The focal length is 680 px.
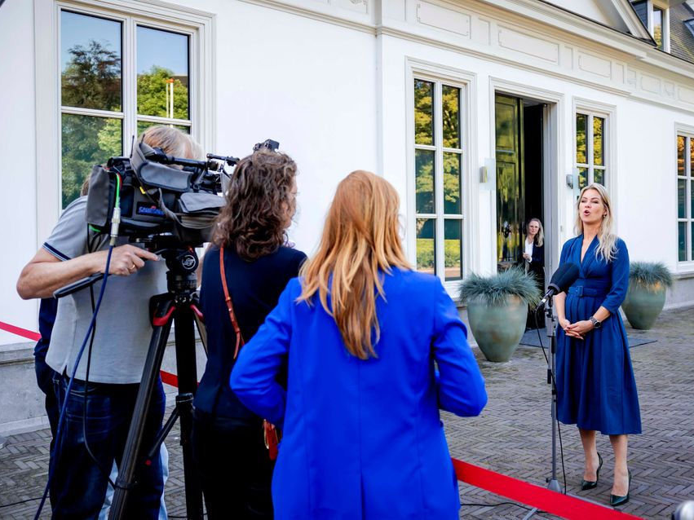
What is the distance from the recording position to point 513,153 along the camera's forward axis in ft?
33.7

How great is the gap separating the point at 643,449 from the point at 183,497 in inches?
125

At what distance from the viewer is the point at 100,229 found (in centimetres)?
213

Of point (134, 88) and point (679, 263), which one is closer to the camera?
point (134, 88)

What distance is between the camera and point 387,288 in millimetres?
1796

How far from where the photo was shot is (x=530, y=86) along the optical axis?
10.00 m

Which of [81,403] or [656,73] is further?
[656,73]

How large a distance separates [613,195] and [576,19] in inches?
118

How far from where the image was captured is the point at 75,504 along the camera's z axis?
2373 mm

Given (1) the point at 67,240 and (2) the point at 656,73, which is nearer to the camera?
(1) the point at 67,240

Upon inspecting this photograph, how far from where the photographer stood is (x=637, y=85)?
1219 cm

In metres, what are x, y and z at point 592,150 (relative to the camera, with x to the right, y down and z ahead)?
(4.00, -1.79, 11.24)

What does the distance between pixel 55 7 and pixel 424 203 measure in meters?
4.86

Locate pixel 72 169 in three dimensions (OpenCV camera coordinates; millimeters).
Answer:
(-2290, -751, 5658)

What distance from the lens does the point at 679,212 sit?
44.8 feet

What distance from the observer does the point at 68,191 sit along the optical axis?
18.5ft

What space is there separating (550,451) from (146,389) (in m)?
3.42

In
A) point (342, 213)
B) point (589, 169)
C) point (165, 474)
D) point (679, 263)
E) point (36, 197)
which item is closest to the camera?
point (342, 213)

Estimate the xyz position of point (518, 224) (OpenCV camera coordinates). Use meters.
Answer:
(2.58, -0.54, 10.39)

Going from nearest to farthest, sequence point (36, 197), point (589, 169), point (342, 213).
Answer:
1. point (342, 213)
2. point (36, 197)
3. point (589, 169)

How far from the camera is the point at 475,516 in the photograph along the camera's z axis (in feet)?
12.1

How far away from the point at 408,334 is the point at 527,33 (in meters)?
9.22

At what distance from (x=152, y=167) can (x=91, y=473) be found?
111cm
